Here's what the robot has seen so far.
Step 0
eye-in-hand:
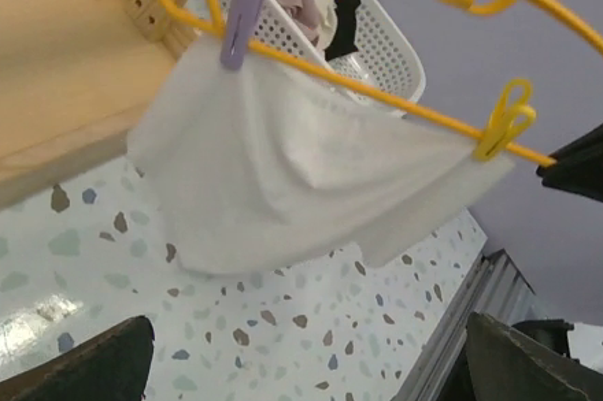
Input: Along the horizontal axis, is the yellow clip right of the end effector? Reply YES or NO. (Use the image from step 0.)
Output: YES
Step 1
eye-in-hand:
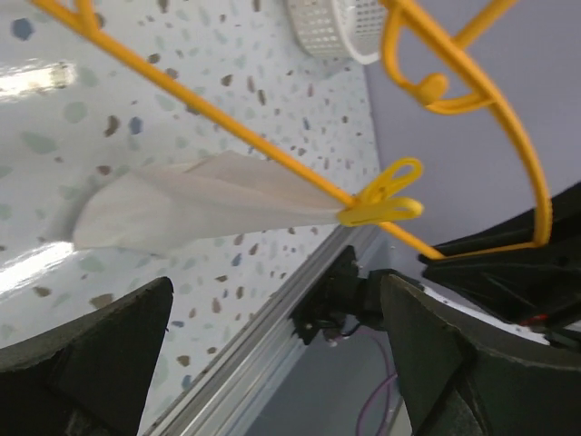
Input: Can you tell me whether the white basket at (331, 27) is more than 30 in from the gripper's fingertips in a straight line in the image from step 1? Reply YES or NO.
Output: NO
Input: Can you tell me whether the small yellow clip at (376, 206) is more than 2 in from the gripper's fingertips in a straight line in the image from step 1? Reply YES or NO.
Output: YES
